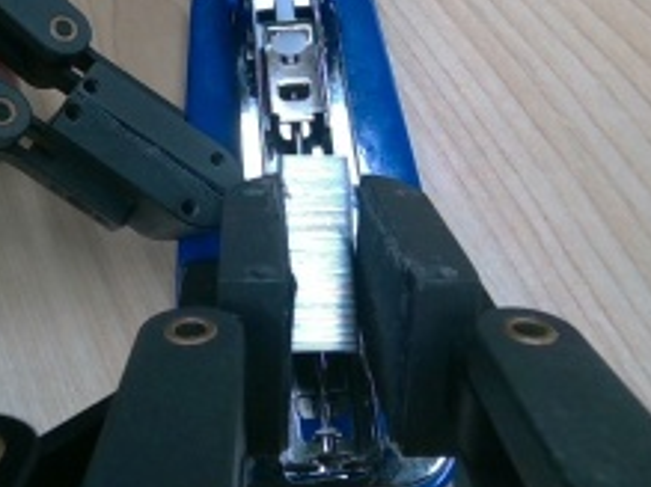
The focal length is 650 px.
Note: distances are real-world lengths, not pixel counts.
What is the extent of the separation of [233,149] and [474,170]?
0.195ft

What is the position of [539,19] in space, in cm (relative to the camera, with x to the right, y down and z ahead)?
(5.8, -6.2, 17.8)

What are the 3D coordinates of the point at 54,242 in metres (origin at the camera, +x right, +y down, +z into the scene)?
(-0.065, 0.000, 0.151)

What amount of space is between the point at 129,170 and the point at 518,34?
116 millimetres

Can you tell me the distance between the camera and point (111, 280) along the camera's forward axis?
148 millimetres

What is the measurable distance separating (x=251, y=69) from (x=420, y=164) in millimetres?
49

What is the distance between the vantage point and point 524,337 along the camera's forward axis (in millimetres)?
72

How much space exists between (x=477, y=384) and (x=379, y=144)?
87 mm

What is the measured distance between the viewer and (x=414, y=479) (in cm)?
12.2

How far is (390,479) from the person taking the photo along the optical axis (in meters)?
0.121

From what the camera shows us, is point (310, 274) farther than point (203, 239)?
No

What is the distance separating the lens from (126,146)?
11.4 centimetres

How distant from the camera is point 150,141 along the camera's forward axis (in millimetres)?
117

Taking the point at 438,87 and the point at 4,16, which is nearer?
the point at 4,16

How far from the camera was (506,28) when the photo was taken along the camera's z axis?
0.581 ft

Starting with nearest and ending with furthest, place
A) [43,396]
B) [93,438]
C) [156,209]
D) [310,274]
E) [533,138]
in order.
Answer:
[93,438]
[310,274]
[156,209]
[43,396]
[533,138]

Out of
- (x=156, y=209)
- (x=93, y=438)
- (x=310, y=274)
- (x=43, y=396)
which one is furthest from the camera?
(x=43, y=396)

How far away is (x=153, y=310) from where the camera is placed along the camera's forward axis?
0.480 ft

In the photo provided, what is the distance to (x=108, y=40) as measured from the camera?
0.173m

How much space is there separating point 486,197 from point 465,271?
8.7 cm

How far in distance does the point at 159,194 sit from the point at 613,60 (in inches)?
5.01

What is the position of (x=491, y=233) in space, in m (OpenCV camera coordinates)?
(0.039, -0.003, 0.156)

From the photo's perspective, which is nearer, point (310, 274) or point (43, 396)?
point (310, 274)
